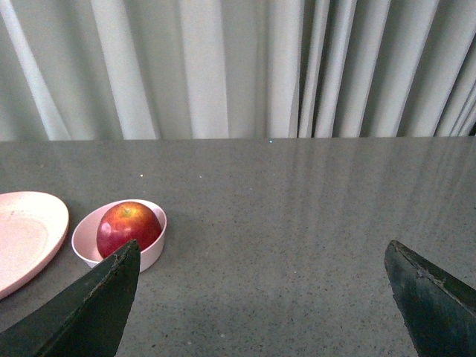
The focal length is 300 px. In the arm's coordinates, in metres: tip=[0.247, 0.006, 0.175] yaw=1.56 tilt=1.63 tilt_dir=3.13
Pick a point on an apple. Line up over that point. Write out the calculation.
Apple: at (128, 221)
Spot straight below the gripper: below the picture
Error right in the picture ~ -0.147 m
Error up in the picture ~ 0.222 m
Picture right, in the arm's axes = (cos(yaw), sin(yaw)) = (cos(1.56), sin(1.56)) = (0.011, 1.000)
Picture up, in the arm's axes = (-sin(yaw), cos(yaw)) = (-1.000, 0.011)
Move = error right * picture right + error up * picture up = -0.147 * (0.011, 1.000) + 0.222 * (-1.000, 0.011) = (-0.224, -0.145) m
New position = tip + move = (0.247, 0.006) + (-0.224, -0.145) = (0.023, -0.139) m
Distance to move = sqrt((-0.224)**2 + (-0.145)**2) = 0.267 m
Lined up before the move (within 0.02 m)? 0.267 >= 0.02, so no
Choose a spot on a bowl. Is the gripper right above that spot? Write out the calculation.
Bowl: at (83, 239)
Spot straight below the gripper: below the picture
Error right in the picture ~ -0.221 m
Error up in the picture ~ 0.238 m
Picture right, in the arm's axes = (cos(yaw), sin(yaw)) = (cos(1.56), sin(1.56)) = (0.011, 1.000)
Picture up, in the arm's axes = (-sin(yaw), cos(yaw)) = (-1.000, 0.011)
Move = error right * picture right + error up * picture up = -0.221 * (0.011, 1.000) + 0.238 * (-1.000, 0.011) = (-0.240, -0.218) m
New position = tip + move = (0.247, 0.006) + (-0.240, -0.218) = (0.007, -0.212) m
Distance to move = sqrt((-0.240)**2 + (-0.218)**2) = 0.324 m
Lined up (within 0.02 m)? 0.324 >= 0.02, so no
